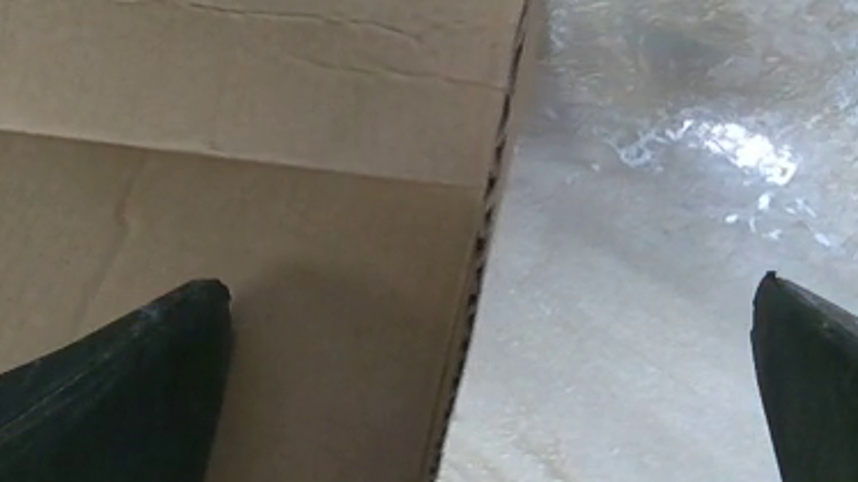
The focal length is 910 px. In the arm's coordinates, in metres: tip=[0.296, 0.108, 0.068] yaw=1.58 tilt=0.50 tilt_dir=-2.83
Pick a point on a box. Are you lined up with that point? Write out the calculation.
Box: at (14, 129)
Where the gripper would land: (531, 166)
Error right in the picture ~ -0.105 m
Error up in the picture ~ 0.014 m
Picture right, in the arm's axes = (cos(yaw), sin(yaw)) = (cos(1.58), sin(1.58)) = (-0.009, 1.000)
Picture up, in the arm's axes = (-sin(yaw), cos(yaw)) = (-1.000, -0.009)
Move = error right * picture right + error up * picture up = -0.105 * (-0.009, 1.000) + 0.014 * (-1.000, -0.009) = (-0.013, -0.105) m
New position = tip + move = (0.296, 0.108) + (-0.013, -0.105) = (0.283, 0.003) m
Distance to move = sqrt((-0.013)**2 + (-0.105)**2) = 0.106 m
Lined up (within 0.02 m)? 0.106 >= 0.02, so no
